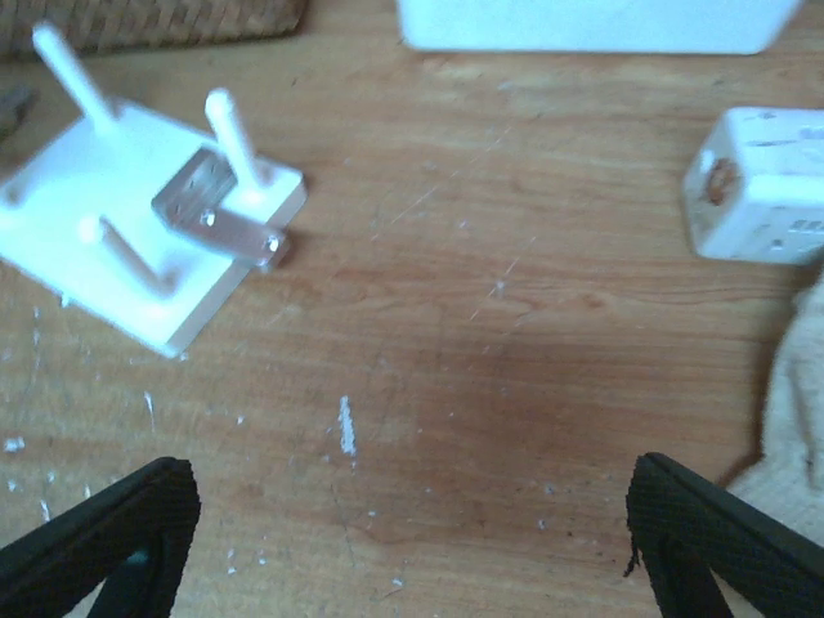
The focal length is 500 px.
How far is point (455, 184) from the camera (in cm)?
29.4
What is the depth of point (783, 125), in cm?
22.5
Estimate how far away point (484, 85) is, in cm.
33.5
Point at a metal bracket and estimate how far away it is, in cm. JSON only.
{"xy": [187, 205], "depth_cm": 26.0}
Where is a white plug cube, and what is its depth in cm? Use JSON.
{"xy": [753, 180], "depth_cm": 21.4}
